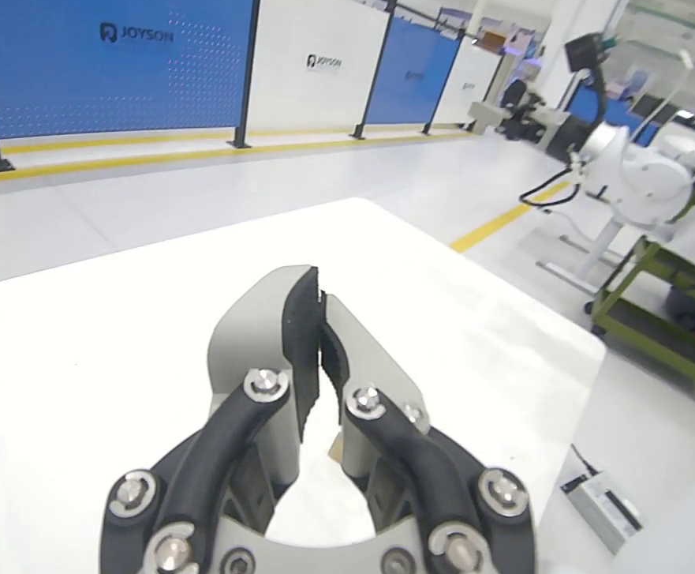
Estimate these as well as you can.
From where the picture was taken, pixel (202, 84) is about 89 in away.
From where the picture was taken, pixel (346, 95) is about 131 in away.
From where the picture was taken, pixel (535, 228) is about 118 in away.
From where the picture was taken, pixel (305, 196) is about 90 in away.
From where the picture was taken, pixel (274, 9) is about 93 in away.
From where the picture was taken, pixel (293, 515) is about 12 in away.
